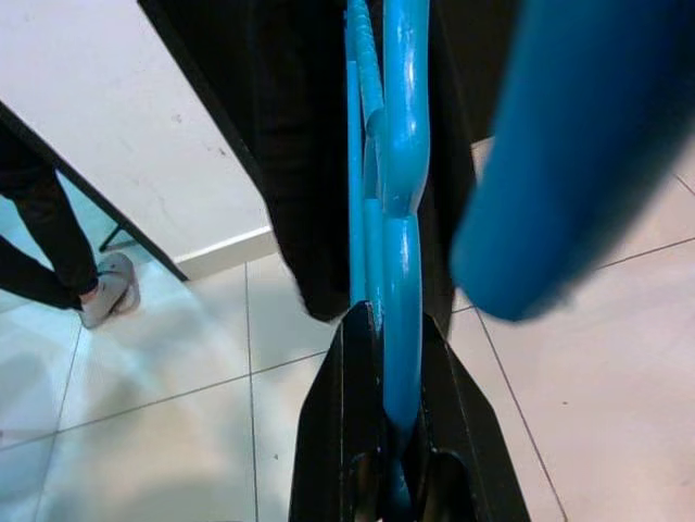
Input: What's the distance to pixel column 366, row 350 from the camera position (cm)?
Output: The depth is 7.7 centimeters.
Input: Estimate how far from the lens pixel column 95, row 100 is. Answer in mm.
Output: The depth is 833 millimeters.
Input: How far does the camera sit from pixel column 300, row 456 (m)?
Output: Roughly 0.066 meters.
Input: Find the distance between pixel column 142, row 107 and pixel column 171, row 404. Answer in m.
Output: Looks like 0.641 meters.
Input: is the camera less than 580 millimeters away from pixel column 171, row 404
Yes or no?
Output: No
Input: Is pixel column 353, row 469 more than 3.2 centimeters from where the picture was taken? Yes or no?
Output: Yes
